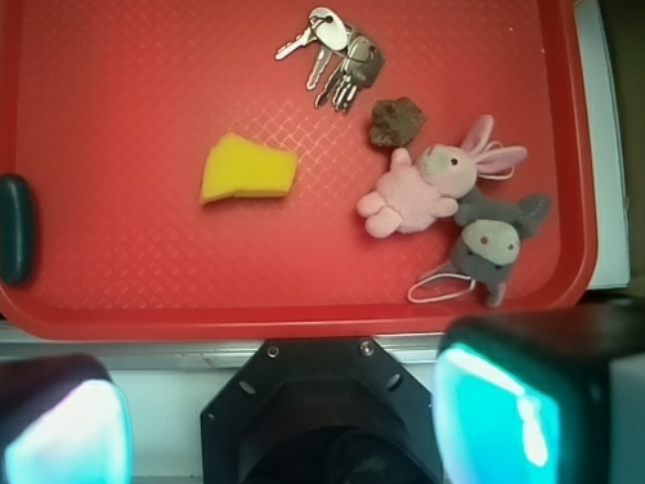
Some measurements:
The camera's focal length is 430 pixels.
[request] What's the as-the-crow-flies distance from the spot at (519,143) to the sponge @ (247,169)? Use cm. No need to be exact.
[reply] About 19 centimetres.
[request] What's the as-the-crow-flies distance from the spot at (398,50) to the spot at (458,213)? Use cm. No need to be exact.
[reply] About 12 centimetres.
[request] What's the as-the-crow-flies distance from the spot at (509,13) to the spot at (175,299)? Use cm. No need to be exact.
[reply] About 31 centimetres.
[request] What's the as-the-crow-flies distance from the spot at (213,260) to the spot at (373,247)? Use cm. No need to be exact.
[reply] About 11 centimetres.
